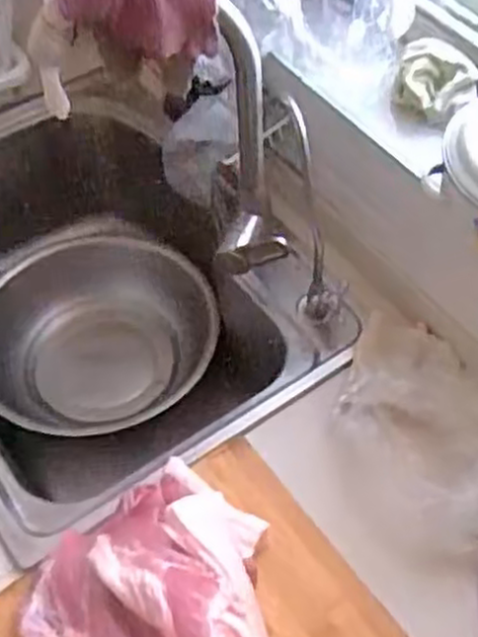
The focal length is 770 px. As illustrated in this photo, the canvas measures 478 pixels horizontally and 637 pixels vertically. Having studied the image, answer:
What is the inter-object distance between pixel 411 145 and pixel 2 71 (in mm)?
573

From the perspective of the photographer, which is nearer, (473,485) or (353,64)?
(473,485)

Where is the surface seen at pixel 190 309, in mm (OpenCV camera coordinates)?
(-72, -13, 1161)

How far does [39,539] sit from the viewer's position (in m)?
0.706

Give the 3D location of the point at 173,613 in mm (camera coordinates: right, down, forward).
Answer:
(-48, 218, 568)

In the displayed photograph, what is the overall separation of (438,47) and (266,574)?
0.538 meters

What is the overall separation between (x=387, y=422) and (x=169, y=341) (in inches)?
19.39

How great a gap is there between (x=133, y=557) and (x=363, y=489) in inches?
9.74

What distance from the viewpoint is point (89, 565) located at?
0.627 meters

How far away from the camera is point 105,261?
3.737ft

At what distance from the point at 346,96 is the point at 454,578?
48.6 cm

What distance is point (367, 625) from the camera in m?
0.624

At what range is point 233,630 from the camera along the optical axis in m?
0.566

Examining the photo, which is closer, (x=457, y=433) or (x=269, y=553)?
(x=269, y=553)

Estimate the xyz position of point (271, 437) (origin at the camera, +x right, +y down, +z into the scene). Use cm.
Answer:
(3.4, 12.4, 80.3)

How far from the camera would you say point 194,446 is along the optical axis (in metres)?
0.764

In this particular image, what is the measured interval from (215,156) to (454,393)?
1.239 ft

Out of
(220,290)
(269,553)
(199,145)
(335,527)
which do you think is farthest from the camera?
(220,290)

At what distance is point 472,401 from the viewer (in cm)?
77.1

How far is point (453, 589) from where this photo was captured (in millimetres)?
697

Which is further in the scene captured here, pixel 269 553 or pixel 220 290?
pixel 220 290

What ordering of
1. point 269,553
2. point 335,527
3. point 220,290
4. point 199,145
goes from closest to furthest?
point 269,553
point 335,527
point 199,145
point 220,290

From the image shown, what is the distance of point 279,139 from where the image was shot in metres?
0.898
